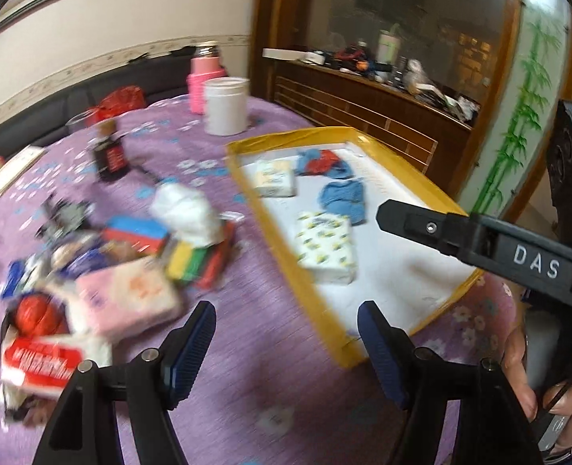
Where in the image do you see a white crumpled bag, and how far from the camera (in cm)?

(184, 210), 18.8 centimeters

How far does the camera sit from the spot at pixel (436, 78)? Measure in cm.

approx. 71.3 centimeters

